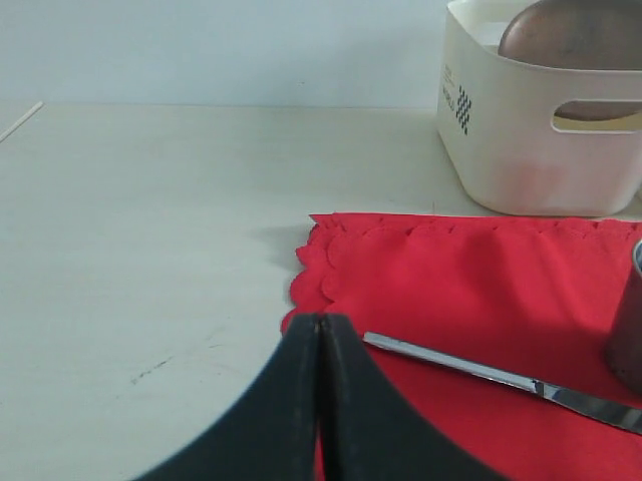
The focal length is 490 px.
distance from camera to the spot at x=238, y=237? -> ~0.437 meters
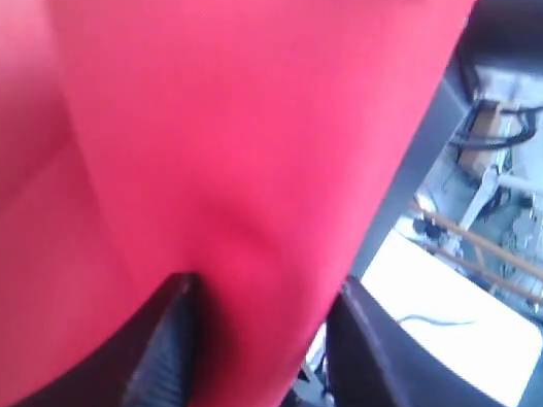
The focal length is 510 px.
distance from camera to the spot at x=519, y=334? -> ~0.514 meters
